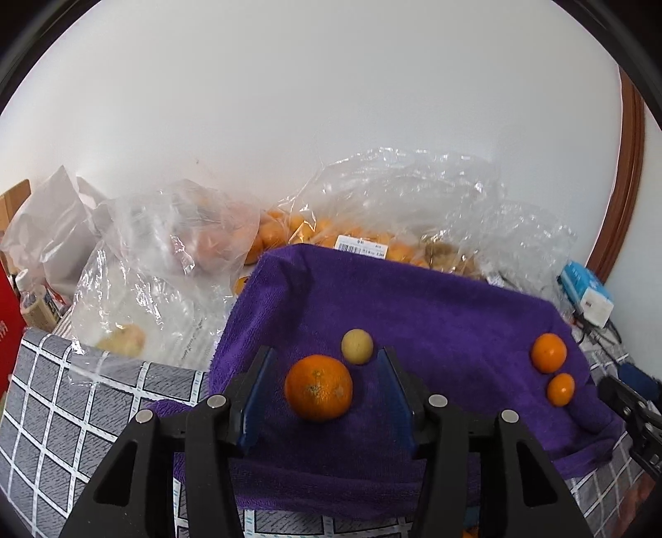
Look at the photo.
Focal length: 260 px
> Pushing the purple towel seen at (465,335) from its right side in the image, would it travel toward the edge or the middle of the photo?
The middle.
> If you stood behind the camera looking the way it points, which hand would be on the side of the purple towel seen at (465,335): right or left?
Right.
